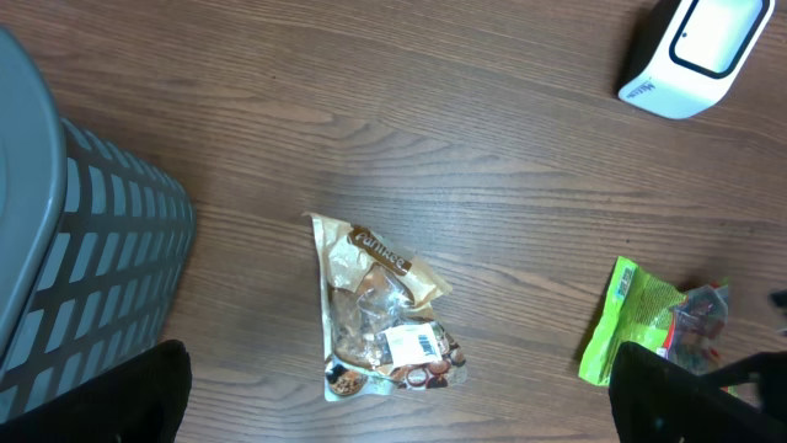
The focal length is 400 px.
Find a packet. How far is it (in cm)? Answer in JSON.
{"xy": [391, 351], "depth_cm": 39.2}
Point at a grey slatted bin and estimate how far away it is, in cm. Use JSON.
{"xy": [96, 214], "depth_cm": 21.0}
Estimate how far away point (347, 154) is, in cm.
42.7
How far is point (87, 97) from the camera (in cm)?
40.3
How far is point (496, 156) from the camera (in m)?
0.443
